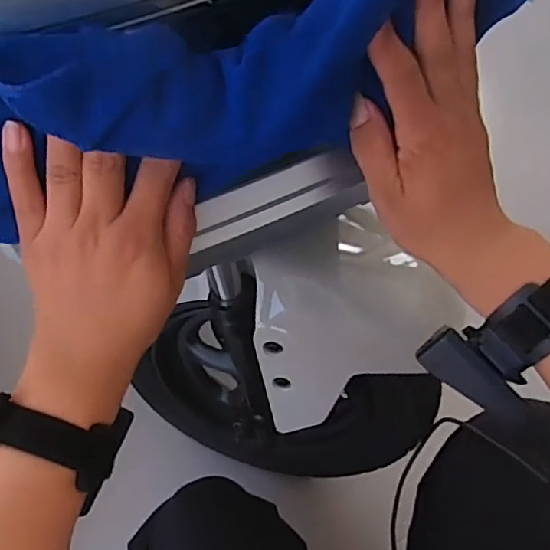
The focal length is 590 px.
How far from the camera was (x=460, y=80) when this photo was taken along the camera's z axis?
1.130 ft

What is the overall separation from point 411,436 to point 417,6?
46.9 centimetres

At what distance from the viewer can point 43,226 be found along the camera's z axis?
300 millimetres

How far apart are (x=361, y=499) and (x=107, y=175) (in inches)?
26.19

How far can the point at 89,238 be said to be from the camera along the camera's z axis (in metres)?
0.300

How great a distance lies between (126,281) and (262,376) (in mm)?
281

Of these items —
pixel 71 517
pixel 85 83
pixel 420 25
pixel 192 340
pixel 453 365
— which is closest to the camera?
pixel 85 83

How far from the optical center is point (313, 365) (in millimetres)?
561

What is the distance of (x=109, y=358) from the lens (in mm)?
300

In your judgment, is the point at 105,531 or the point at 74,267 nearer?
the point at 74,267

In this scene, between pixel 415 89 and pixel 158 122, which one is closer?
pixel 158 122

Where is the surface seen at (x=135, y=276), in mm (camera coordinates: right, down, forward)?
(-73, 1, 304)

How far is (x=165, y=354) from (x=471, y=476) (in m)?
0.375

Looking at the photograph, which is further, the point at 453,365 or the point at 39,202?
the point at 453,365

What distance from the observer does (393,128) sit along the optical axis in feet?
1.129

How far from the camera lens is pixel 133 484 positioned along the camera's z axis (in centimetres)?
94.1

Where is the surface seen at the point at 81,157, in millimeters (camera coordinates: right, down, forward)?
(-94, -57, 284)

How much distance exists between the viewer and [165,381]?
0.757 m

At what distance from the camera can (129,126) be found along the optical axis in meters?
0.248

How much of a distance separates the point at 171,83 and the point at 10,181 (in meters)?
0.099

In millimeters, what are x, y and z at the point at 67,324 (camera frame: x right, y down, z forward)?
(-109, 26, 302)

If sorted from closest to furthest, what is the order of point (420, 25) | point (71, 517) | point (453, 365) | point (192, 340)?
point (71, 517), point (420, 25), point (453, 365), point (192, 340)

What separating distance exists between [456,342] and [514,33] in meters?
1.958
